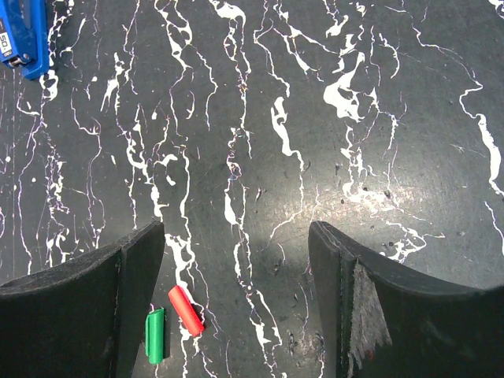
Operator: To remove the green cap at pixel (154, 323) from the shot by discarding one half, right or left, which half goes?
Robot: left
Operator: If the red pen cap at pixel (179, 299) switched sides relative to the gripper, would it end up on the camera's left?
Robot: no
